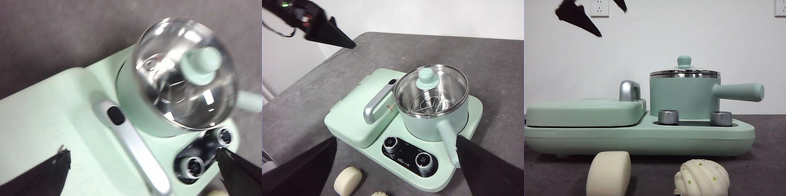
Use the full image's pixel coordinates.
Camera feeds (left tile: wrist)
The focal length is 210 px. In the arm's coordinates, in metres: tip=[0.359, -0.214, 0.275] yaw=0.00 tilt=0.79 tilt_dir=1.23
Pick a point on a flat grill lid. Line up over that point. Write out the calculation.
Flat grill lid: at (32, 132)
Where the gripper would land: (104, 173)
Offset right in the picture ≈ -0.086 m
Offset up in the picture ≈ 0.044 m
Picture right, in the arm's axes = (cos(yaw), sin(yaw)) = (cos(0.00), sin(0.00)) = (1.000, 0.000)
Picture up, in the arm's axes = (-sin(yaw), cos(yaw)) = (0.000, 1.000)
Move = offset right * picture right + offset up * picture up = -0.086 * (1.000, 0.000) + 0.044 * (0.000, 1.000) = (-0.086, 0.044) m
New position = tip + move = (0.359, -0.214) + (-0.086, 0.044) = (0.273, -0.170) m
Length of the move = sqrt((-0.086)^2 + 0.044^2) = 0.097 m
Already lined up (within 0.02 m)? 0.097 >= 0.02, so no
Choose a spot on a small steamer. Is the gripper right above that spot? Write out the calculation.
Small steamer: at (184, 79)
Where the gripper would land: (104, 173)
Offset right in the picture ≈ 0.084 m
Offset up in the picture ≈ 0.110 m
Picture right, in the arm's axes = (cos(yaw), sin(yaw)) = (cos(0.00), sin(0.00)) = (1.000, 0.000)
Picture up, in the arm's axes = (-sin(yaw), cos(yaw)) = (0.000, 1.000)
Move = offset right * picture right + offset up * picture up = 0.084 * (1.000, 0.000) + 0.110 * (0.000, 1.000) = (0.084, 0.110) m
New position = tip + move = (0.359, -0.214) + (0.084, 0.110) = (0.443, -0.104) m
Length of the move = sqrt(0.084^2 + 0.110^2) = 0.138 m
Lined up (within 0.02 m)? 0.138 >= 0.02, so no
